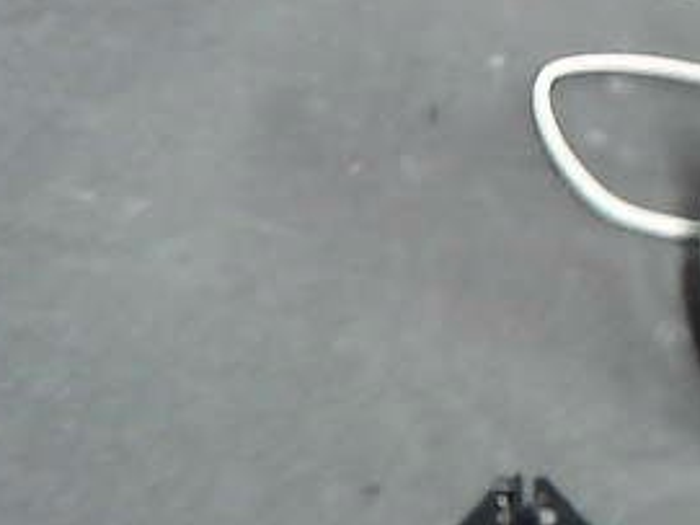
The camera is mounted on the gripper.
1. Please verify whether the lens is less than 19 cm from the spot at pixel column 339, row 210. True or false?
False
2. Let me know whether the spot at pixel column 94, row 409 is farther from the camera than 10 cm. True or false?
True
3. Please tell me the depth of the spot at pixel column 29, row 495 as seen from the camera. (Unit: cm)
30.5 cm
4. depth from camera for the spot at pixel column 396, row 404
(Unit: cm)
35.1 cm
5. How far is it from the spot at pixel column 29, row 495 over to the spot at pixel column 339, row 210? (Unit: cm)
17.5 cm
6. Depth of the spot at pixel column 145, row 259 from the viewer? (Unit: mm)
398 mm
